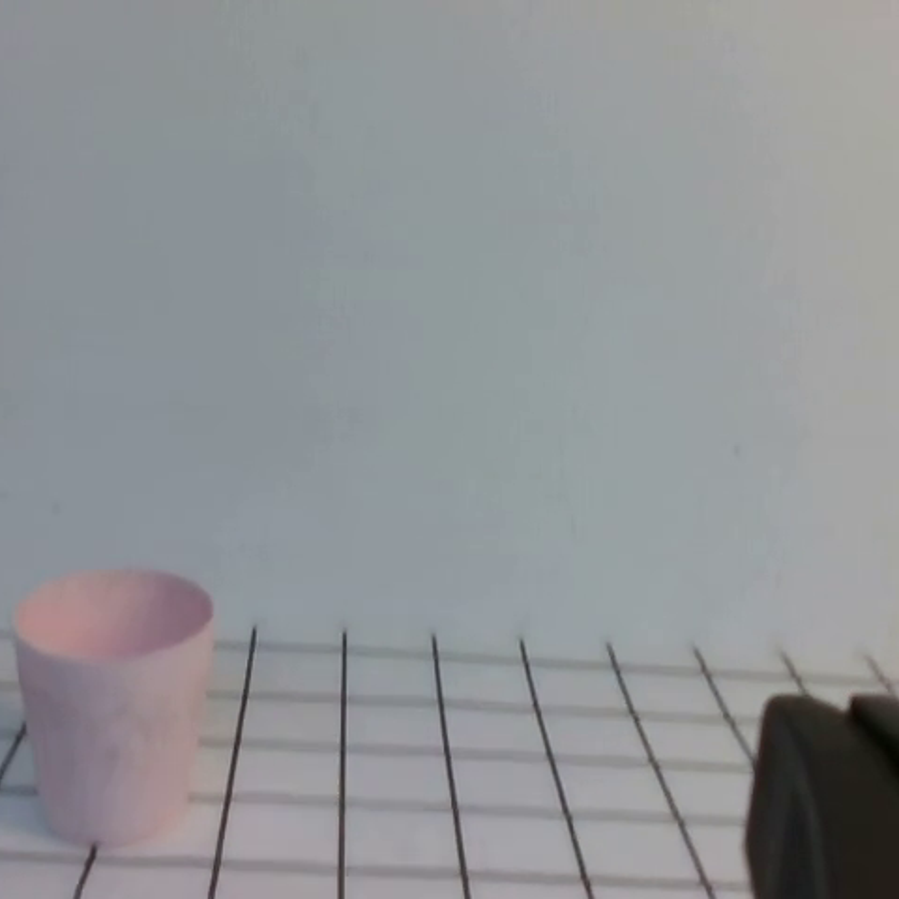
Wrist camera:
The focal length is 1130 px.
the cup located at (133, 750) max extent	0.10 metres
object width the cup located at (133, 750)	0.06 metres
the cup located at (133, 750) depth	0.39 metres
